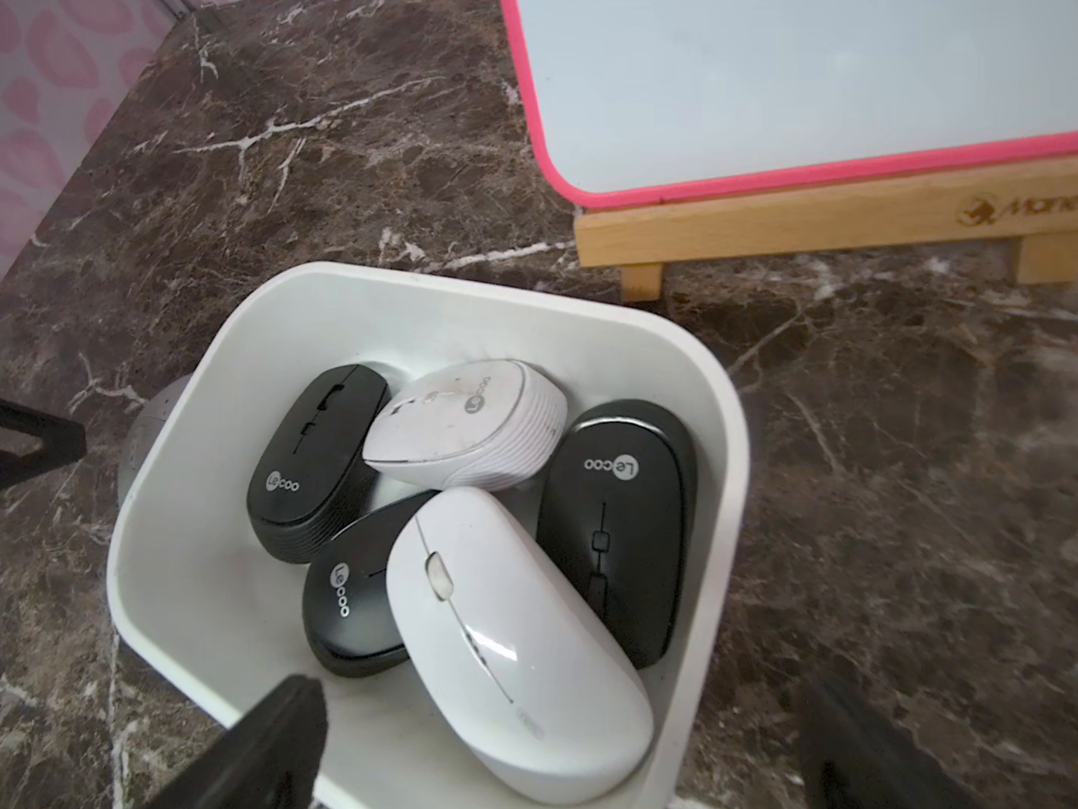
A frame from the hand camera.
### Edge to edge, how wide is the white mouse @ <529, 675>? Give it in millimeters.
59

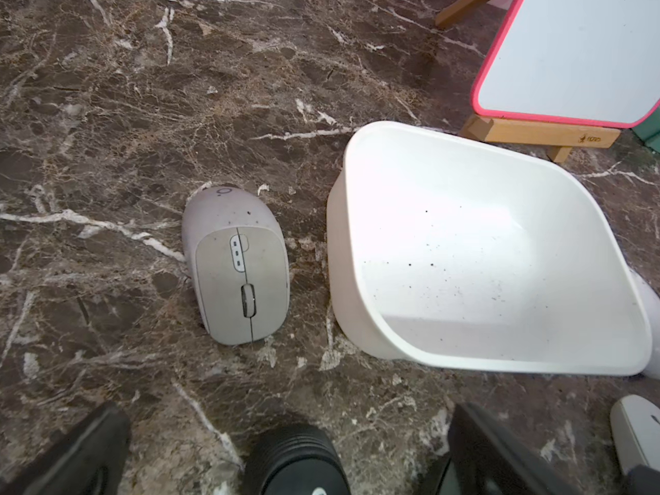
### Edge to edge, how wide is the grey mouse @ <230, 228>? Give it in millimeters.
60

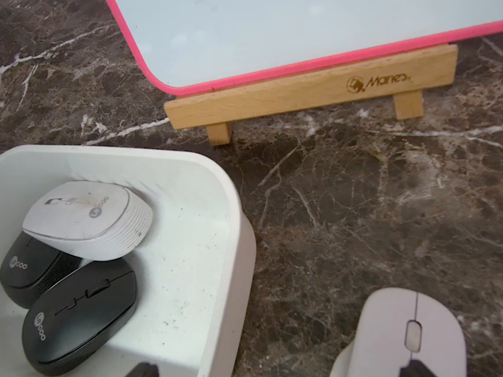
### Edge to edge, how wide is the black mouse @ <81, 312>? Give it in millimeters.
57

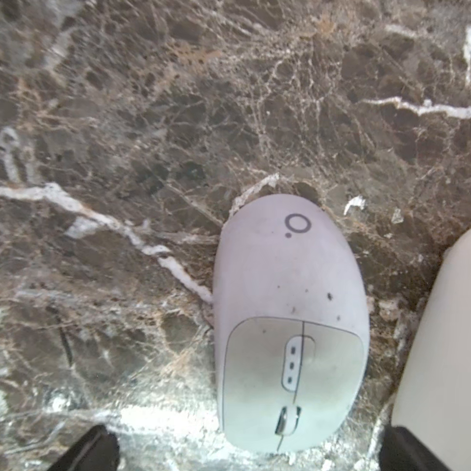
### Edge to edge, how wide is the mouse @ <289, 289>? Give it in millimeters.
61

